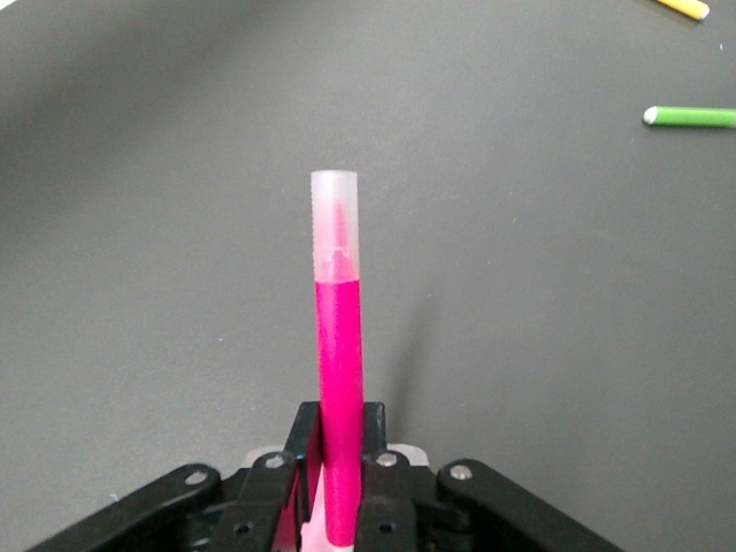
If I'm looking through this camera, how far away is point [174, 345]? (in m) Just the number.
0.304
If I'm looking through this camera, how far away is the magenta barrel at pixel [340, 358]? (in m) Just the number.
0.145
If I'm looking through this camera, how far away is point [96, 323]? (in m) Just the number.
0.304
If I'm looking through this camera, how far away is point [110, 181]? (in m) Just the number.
0.355
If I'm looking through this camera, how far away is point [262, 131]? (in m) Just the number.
0.396
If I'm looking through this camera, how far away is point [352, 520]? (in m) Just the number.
0.145
